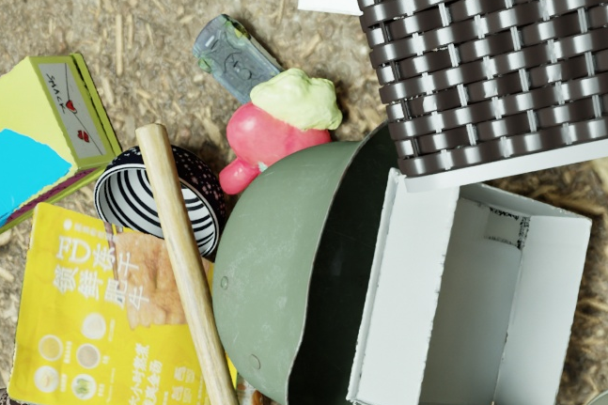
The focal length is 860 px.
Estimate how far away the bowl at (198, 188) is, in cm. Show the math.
Edges: (100, 175), (227, 219)
Physical size ≈ 12.3 cm
Apparent size = √((227 − 100)² + (219 − 175)²) = 134 px
Distance = focal length × physical size / apparent size = 860 × 12.3 / 134 = 78.9 cm
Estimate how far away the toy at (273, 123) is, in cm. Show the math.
Edges: (219, 181), (341, 110)
Physical size ≈ 11.9 cm
Apparent size = √((341 − 219)² + (181 − 110)²) = 141 px
Distance = focal length × physical size / apparent size = 860 × 11.9 / 141 = 72.6 cm
